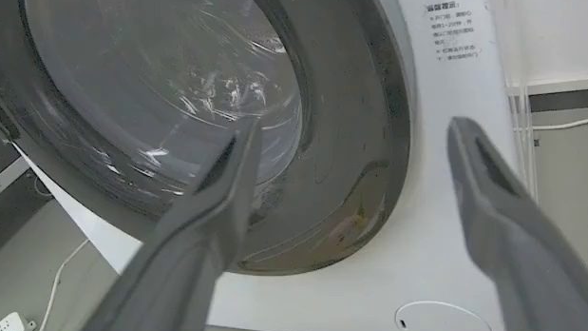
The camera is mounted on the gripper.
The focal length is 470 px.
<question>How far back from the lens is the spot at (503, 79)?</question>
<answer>12.8in</answer>
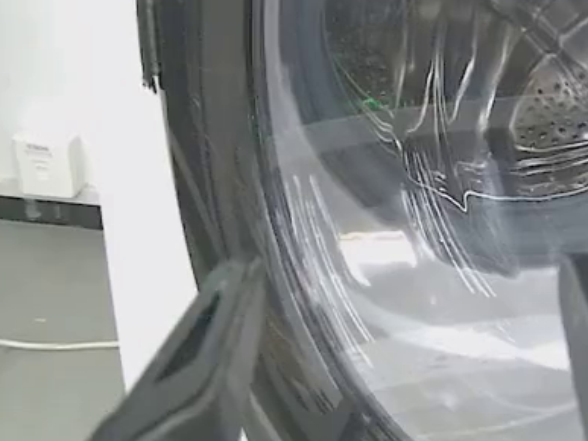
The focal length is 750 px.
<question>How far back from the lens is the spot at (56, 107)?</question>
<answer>47.6in</answer>
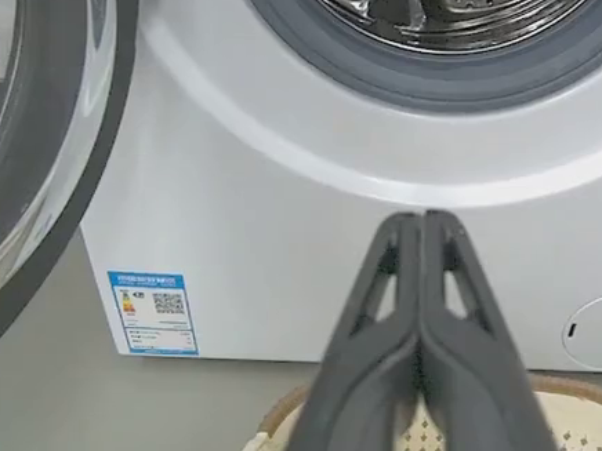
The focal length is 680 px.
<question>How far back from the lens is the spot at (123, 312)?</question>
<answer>26.9in</answer>
